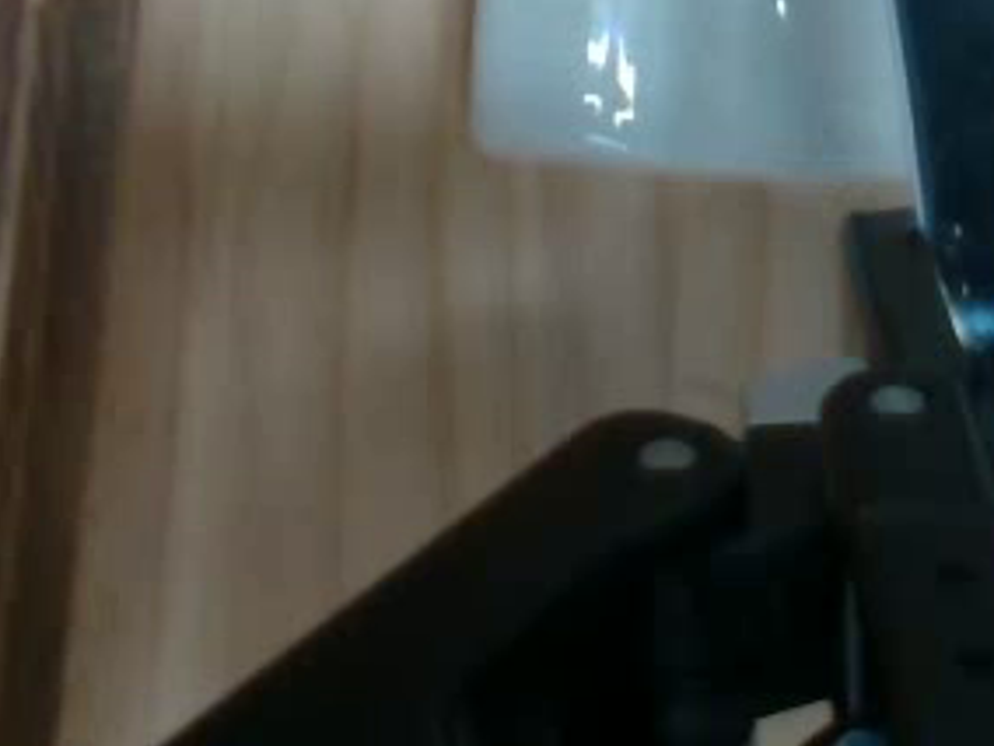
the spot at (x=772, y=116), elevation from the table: 0.015 metres
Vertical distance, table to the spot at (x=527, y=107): 0.015 metres
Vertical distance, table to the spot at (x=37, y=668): 0.098 metres
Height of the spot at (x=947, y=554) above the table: 0.126 metres
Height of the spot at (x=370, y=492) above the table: 0.000 metres
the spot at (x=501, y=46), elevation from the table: 0.017 metres
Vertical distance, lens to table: 0.249 metres
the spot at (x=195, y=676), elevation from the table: 0.000 metres
